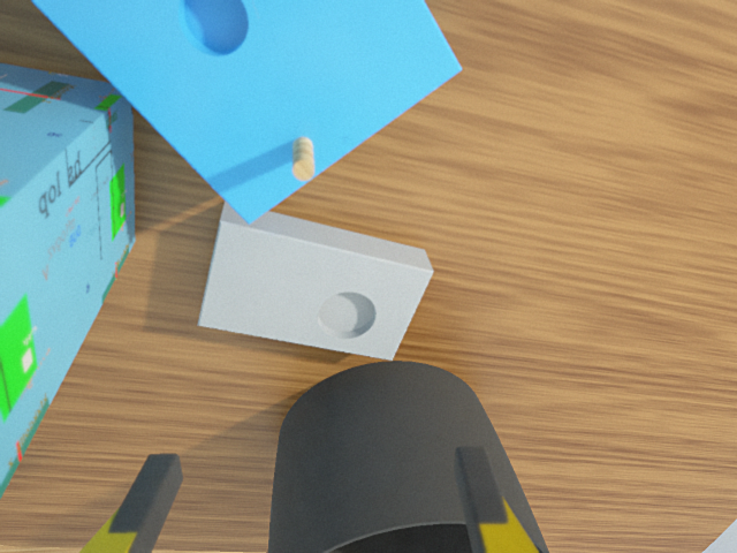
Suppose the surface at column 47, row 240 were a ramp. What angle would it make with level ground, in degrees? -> Approximately 90°
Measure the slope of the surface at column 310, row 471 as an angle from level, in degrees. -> Approximately 89°
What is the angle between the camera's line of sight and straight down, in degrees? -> Approximately 34°
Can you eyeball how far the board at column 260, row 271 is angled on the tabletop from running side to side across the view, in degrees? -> Approximately 19°
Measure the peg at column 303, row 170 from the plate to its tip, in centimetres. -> Approximately 1.4 cm
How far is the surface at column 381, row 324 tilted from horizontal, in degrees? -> Approximately 1°
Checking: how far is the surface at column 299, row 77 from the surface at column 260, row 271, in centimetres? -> Approximately 5.9 cm
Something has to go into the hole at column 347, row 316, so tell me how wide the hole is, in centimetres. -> Approximately 1.8 cm
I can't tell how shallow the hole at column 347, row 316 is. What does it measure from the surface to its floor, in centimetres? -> Approximately 0.4 cm
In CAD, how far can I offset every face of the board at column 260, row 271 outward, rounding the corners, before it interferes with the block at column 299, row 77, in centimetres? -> Approximately 0.9 cm
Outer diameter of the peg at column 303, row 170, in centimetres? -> Approximately 0.4 cm
